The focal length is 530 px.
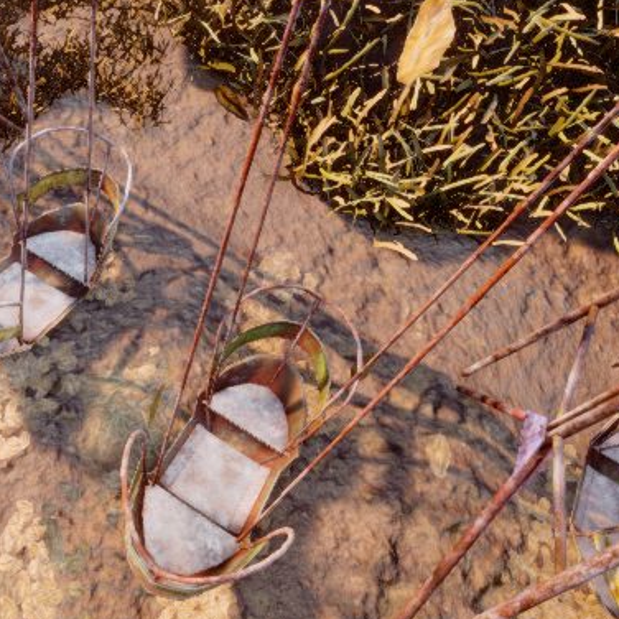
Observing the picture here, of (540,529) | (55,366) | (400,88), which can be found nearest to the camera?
(55,366)

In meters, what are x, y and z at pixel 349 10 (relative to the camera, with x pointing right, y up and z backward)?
(0.52, 4.10, -7.03)

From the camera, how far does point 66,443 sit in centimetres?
455

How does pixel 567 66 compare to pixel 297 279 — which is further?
pixel 567 66

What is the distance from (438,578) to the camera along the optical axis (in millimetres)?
4105

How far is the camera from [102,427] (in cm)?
467

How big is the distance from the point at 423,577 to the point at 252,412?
1998mm

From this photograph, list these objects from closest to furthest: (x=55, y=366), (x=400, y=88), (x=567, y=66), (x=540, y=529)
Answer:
1. (x=55, y=366)
2. (x=540, y=529)
3. (x=567, y=66)
4. (x=400, y=88)

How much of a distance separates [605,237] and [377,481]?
5.09m

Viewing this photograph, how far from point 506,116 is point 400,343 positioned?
3613 mm

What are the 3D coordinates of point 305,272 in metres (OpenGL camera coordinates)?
(-0.08, 0.46, -6.31)

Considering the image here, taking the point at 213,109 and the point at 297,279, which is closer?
the point at 297,279

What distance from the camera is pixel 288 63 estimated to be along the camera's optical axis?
7897 mm

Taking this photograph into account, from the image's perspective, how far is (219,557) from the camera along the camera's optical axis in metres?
4.03

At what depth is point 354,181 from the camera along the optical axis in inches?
261

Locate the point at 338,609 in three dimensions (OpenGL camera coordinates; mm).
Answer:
(199, -2440, -4567)

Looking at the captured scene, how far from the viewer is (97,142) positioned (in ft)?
21.1

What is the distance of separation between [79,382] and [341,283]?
314cm

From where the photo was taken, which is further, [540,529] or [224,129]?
[224,129]

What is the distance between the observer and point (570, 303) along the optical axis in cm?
750

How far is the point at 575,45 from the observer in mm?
7014

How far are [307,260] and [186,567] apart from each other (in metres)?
3.61

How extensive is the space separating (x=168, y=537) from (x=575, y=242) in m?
6.70
